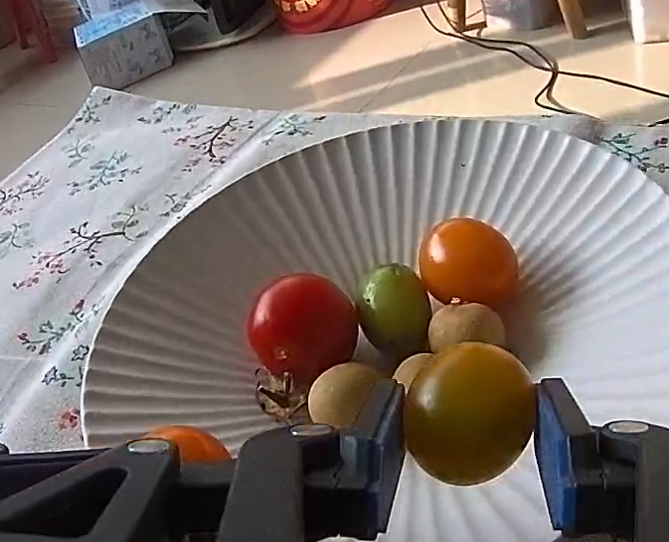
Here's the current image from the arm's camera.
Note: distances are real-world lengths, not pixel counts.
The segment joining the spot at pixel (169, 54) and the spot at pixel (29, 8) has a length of 60.9 centimeters.
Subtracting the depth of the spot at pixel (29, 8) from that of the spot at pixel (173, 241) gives -145.7 centimeters.
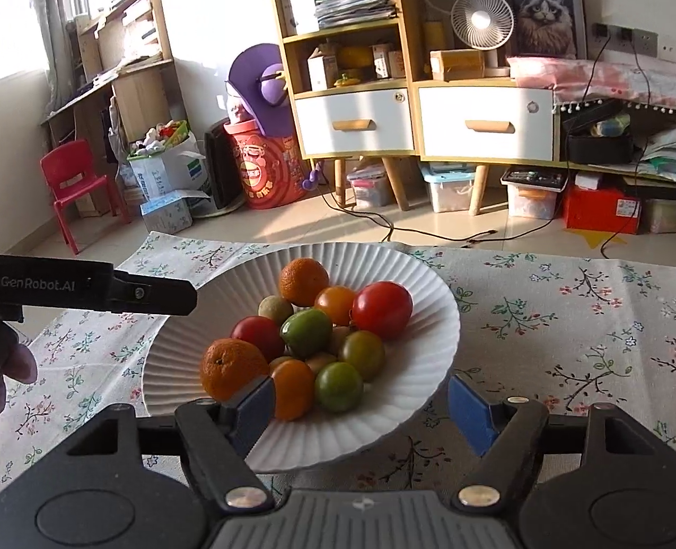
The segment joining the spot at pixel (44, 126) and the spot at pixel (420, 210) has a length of 225.3 centimeters.
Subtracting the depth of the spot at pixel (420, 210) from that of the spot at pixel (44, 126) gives 59.8 centimeters.
